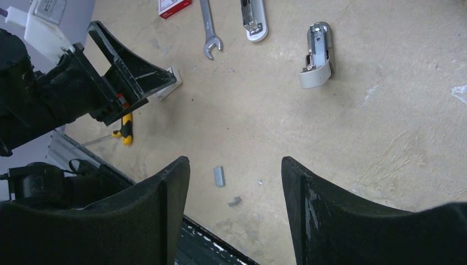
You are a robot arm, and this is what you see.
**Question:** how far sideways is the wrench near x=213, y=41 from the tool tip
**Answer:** 36 mm to the left

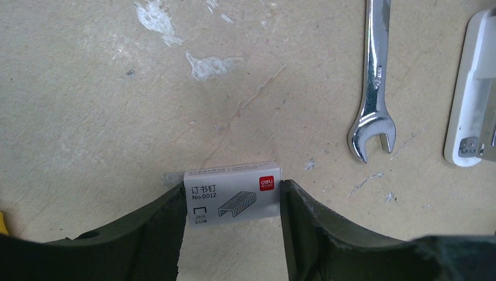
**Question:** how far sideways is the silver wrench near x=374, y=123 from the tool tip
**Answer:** 87 mm to the right

